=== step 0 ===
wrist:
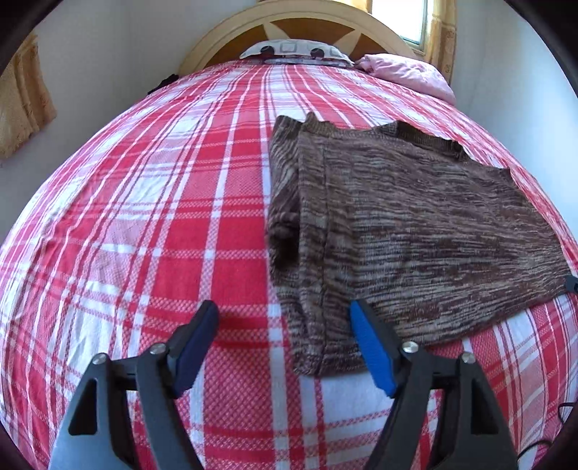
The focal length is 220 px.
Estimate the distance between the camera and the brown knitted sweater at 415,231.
approx. 13.0 centimetres
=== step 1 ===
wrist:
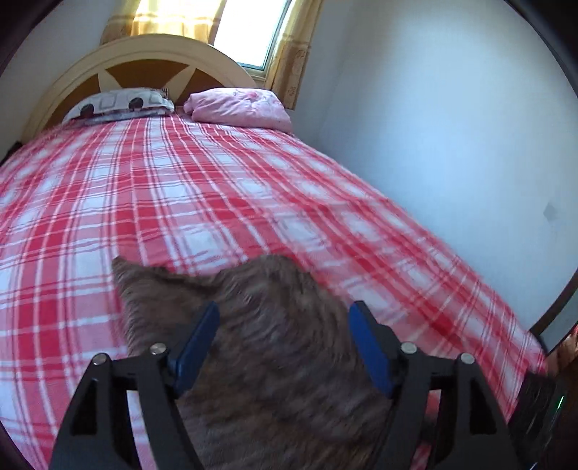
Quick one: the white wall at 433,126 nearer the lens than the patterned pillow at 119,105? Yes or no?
no
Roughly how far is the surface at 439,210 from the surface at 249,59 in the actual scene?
approx. 164.8 centimetres
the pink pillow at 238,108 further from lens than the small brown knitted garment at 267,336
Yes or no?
yes
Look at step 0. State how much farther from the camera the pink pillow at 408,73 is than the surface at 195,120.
approx. 49.0 centimetres
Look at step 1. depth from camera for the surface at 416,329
approx. 25.8 centimetres
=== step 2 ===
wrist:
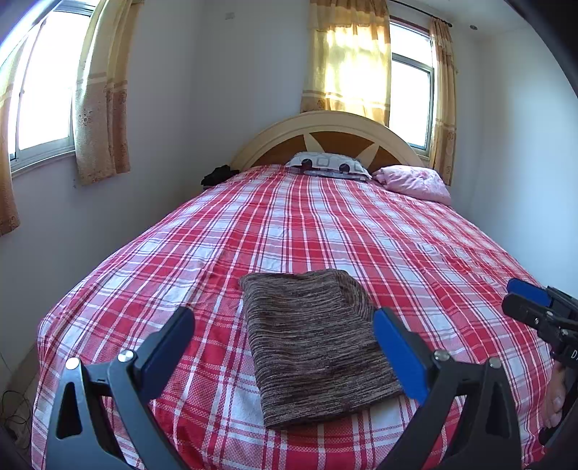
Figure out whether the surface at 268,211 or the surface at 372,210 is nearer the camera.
the surface at 268,211
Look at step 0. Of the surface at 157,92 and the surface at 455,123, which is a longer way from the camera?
the surface at 157,92
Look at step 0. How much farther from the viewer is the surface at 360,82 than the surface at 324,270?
approx. 50.9 centimetres
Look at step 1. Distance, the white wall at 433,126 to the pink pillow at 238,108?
approx. 115.9 centimetres
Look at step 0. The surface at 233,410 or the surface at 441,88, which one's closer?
the surface at 233,410
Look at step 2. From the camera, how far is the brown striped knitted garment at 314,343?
approx. 25.1 centimetres
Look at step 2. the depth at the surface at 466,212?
approx. 178.3 centimetres
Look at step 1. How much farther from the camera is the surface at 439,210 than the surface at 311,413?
approx. 94.8 centimetres
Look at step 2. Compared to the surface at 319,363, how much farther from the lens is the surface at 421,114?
approx. 129.8 centimetres
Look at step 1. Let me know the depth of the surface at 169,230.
approx. 28.8 centimetres
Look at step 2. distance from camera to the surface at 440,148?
approx. 148.5 centimetres
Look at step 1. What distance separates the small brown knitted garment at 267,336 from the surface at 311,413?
approx. 7.8 centimetres
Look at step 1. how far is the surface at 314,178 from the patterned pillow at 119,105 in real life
approx. 103.3 centimetres
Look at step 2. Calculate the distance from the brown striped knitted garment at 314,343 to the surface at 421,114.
approx. 224.5 centimetres
